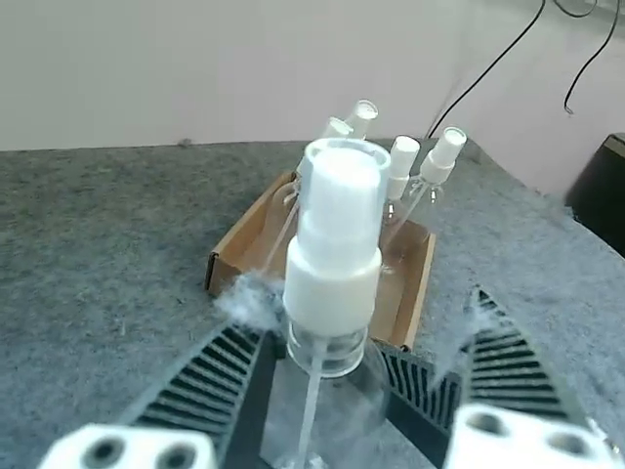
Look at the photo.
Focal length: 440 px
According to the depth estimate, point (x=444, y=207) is 535 mm from the camera.
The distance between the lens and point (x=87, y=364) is 271 mm.
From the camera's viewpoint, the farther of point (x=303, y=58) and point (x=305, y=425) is point (x=303, y=58).
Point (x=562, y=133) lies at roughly 908 mm from the camera.
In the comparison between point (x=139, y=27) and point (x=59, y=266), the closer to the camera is point (x=59, y=266).
